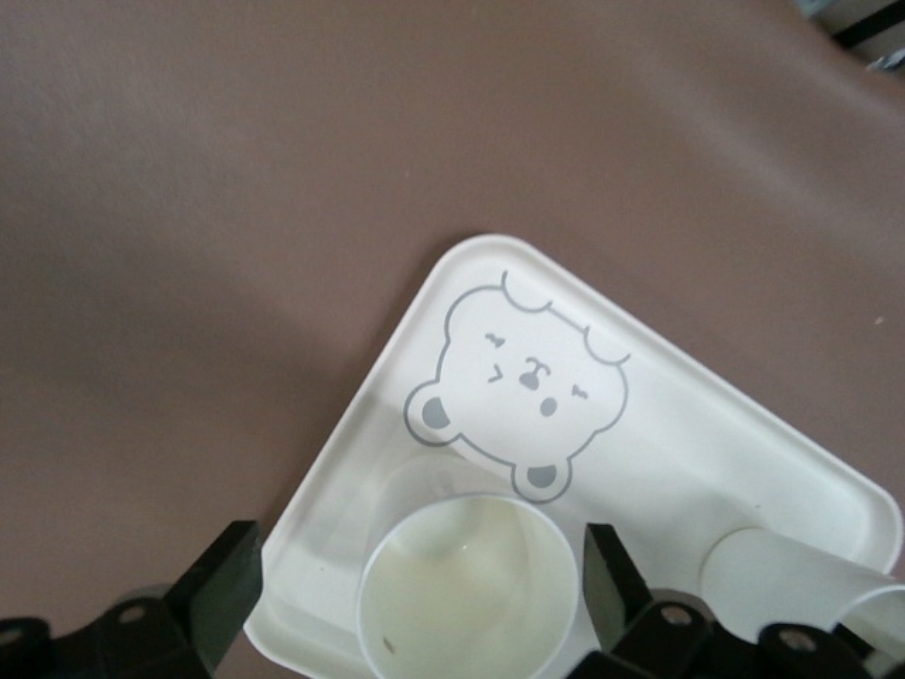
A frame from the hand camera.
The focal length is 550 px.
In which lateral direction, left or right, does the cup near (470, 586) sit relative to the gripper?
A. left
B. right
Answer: B.
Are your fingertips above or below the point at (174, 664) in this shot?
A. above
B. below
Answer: A.
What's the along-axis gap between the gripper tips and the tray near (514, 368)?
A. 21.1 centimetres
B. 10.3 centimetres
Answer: B.
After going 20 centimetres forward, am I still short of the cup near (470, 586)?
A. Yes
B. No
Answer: B.
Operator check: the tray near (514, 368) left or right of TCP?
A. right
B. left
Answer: A.
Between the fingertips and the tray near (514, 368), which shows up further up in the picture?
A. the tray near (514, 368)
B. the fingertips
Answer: A.
